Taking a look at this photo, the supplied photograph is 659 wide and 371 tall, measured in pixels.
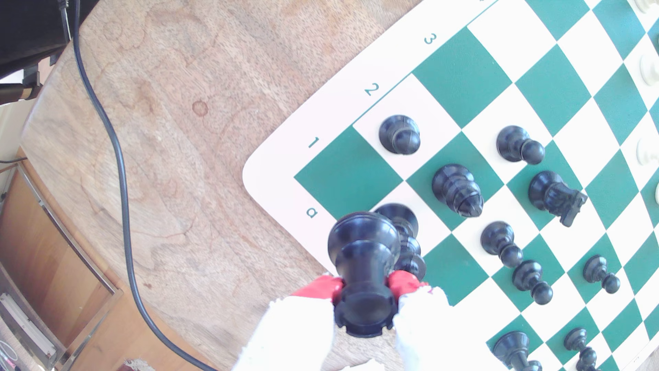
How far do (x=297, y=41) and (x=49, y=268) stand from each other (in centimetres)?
138.8

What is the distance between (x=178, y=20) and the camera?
180 mm

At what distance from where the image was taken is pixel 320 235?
20.9 cm

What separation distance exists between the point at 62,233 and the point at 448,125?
1271 mm

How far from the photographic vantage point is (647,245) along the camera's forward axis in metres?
0.215

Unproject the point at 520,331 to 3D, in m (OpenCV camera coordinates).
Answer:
(0.108, 0.085, 0.230)

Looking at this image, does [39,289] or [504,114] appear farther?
[39,289]

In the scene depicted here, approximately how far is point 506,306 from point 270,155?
156mm

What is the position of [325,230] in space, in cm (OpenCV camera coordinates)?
(-1.1, 1.8, 20.9)

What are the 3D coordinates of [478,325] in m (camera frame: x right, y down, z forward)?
(0.077, 0.077, 0.227)

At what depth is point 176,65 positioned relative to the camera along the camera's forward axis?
0.186 m

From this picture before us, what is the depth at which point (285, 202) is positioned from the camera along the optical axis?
20.4 cm

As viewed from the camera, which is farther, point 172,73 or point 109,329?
point 109,329

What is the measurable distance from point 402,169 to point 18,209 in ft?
4.746

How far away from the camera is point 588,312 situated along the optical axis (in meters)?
0.228

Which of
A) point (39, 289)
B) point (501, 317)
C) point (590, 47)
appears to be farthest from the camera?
point (39, 289)

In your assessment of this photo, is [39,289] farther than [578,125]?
Yes

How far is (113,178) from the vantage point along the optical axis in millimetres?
203

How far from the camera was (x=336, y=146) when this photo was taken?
0.645 feet

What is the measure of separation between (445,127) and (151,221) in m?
0.161

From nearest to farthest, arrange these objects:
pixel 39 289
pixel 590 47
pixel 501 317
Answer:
pixel 590 47 → pixel 501 317 → pixel 39 289

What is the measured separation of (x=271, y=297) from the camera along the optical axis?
8.73 inches

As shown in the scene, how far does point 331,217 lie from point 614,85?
0.583 feet
